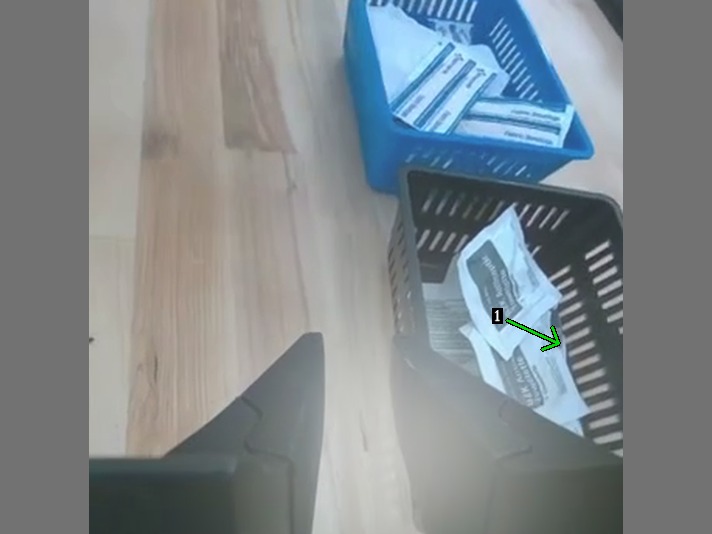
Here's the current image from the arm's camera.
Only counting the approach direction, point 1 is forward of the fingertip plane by eleven centimetres.
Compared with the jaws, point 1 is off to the right.
